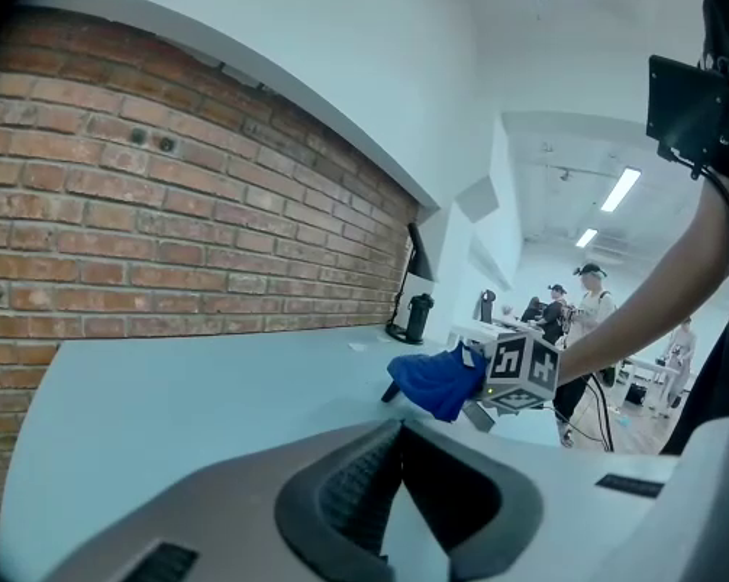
- range offset point <552, 229> behind point <344, 356>: 3.36 m
- measured depth of point <470, 351>: 0.30 m
- Euclidean distance the cloth at pixel <435, 380> to point <344, 356>: 0.34 m
- farther from viewpoint point <380, 284> vs the cloth at pixel <435, 380>: point <380, 284>
- measured distance point <516, 162> to point <519, 188>: 0.78 m
- point <519, 188> depth from viewpoint: 3.18 m
- point <516, 162> depth (from camera): 2.59 m
- point <490, 267> distance from viewpoint: 2.41 m
